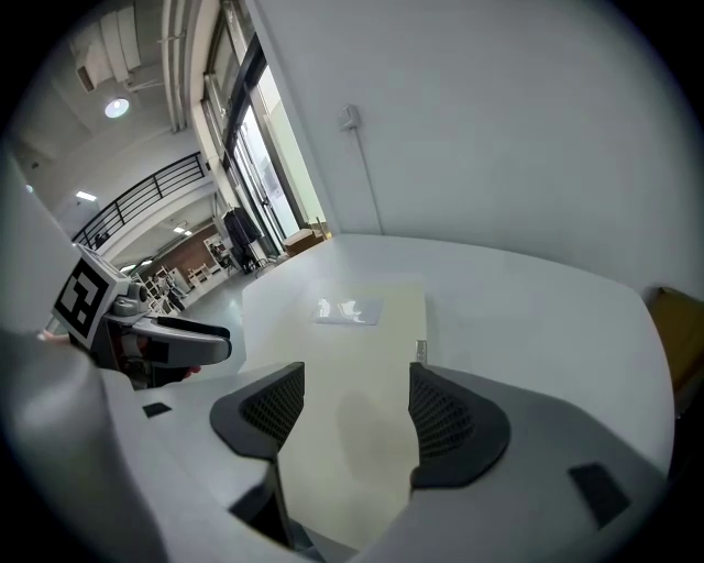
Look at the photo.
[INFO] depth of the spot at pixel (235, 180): 267.9 centimeters
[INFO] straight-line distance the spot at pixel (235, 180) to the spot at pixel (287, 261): 336.0 centimeters
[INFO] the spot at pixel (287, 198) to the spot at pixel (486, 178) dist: 176.7 centimeters
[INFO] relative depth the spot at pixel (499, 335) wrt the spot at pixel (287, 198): -143.2 centimeters
